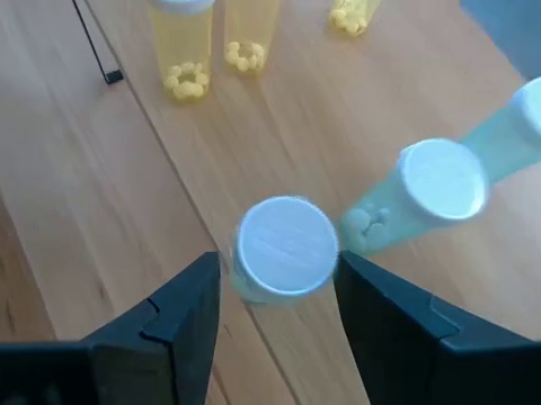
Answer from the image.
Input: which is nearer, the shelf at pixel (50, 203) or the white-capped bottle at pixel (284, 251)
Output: The white-capped bottle
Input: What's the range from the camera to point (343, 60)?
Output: 20.4 centimeters
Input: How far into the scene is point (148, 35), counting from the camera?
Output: 18.2 centimeters
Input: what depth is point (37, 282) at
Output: 26.9 centimeters
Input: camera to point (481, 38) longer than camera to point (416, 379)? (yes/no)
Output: Yes
